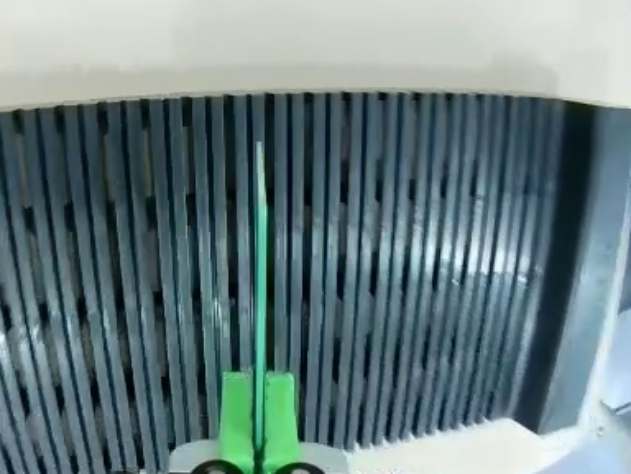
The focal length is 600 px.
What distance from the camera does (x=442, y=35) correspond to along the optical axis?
0.850ft

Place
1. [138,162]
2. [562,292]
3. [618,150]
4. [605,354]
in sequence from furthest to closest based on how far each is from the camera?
[605,354] → [562,292] → [618,150] → [138,162]

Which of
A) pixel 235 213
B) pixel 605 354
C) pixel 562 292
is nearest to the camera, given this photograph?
pixel 235 213

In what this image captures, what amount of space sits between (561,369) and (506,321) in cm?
4.0

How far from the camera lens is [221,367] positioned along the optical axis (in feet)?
0.832

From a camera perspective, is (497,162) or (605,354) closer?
(497,162)

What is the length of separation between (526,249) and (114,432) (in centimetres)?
21.7

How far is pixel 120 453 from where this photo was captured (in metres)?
0.254

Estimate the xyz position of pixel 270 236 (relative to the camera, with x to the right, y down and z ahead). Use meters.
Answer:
(-0.019, 0.000, 0.242)

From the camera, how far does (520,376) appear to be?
31.0cm

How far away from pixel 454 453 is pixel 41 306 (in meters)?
0.261

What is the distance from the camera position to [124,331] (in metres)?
0.238

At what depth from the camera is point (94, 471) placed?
0.831 ft

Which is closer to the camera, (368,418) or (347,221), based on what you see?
(347,221)

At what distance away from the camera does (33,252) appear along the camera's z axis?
0.702 feet

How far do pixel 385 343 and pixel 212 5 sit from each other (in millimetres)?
170

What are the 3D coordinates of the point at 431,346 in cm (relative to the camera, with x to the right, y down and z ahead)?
(5.8, 5.3, 28.4)

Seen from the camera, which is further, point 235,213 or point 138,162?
point 235,213

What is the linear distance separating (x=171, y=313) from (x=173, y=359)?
0.022 metres

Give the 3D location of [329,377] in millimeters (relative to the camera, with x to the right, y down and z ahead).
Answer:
(7, 66, 272)

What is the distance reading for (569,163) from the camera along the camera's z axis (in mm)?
265

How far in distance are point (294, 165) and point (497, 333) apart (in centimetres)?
14.3

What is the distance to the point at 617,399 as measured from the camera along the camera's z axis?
5.704 ft
